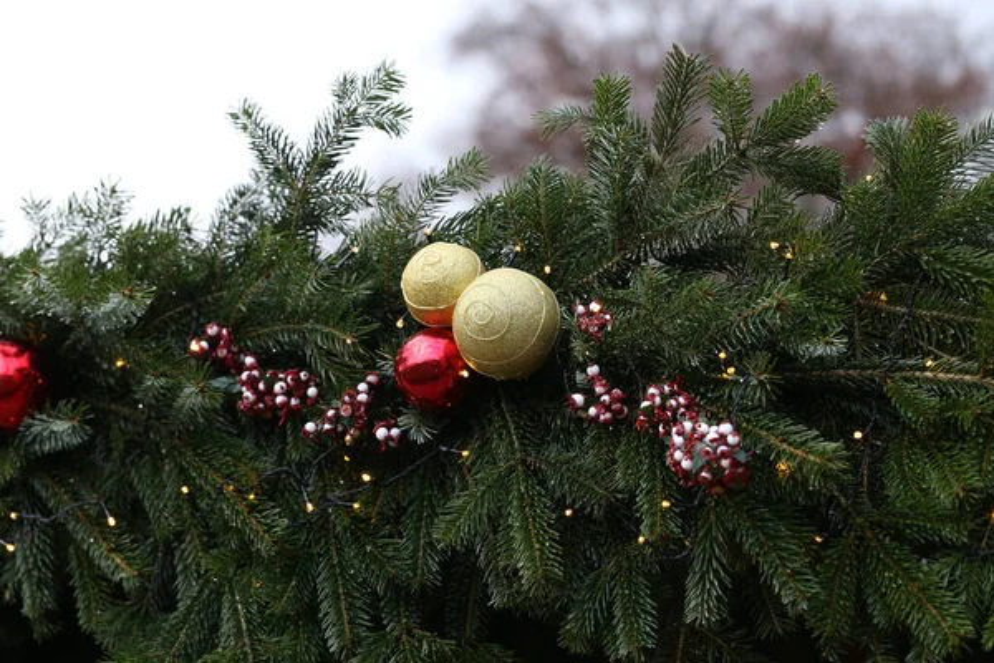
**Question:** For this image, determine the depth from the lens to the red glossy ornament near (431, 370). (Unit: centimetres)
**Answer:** 108 cm

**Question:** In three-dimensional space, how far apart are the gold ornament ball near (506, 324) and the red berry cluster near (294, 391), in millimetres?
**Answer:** 206 mm

